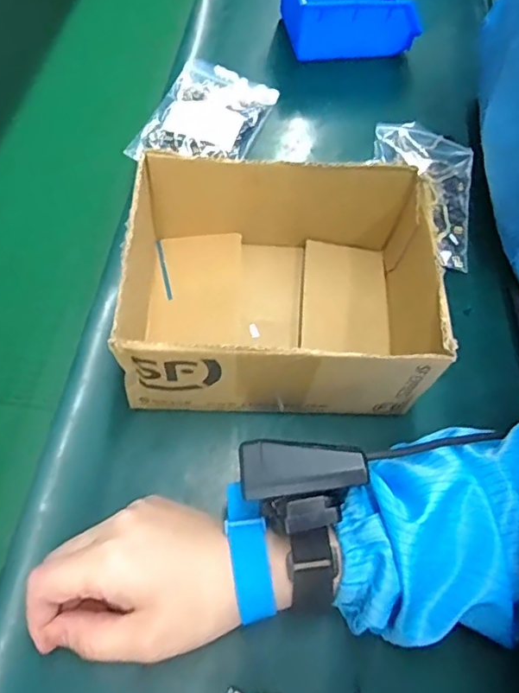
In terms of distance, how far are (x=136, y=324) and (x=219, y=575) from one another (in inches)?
7.49

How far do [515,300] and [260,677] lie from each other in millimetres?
331

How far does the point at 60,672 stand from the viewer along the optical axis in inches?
12.69

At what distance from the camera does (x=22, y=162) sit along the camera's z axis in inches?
19.65

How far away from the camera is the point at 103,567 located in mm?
291

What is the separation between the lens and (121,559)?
29.3cm

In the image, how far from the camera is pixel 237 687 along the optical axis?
1.091ft

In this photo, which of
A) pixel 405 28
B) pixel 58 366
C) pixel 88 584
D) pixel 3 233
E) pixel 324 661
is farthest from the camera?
pixel 405 28

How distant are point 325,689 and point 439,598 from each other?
86 millimetres

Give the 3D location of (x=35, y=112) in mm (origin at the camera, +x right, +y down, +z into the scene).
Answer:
(-217, -228, 524)

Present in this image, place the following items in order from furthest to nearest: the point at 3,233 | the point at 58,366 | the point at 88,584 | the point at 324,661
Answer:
the point at 3,233
the point at 58,366
the point at 324,661
the point at 88,584

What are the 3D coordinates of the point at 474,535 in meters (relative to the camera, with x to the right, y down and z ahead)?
(0.116, 0.100, 0.306)

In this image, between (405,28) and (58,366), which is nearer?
(58,366)

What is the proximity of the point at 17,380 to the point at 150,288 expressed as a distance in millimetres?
115

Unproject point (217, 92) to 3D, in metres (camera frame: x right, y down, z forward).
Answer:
(-0.042, -0.253, 0.529)

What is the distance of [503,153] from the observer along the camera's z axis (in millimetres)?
421

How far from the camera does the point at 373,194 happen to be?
39.7 centimetres

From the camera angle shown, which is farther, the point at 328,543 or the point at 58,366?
the point at 58,366

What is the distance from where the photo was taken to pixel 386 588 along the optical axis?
0.984ft

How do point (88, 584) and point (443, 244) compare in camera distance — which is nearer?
point (88, 584)

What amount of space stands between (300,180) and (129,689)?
1.087 feet

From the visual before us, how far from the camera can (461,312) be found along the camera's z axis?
1.494 ft

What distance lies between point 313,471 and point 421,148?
35.0 centimetres
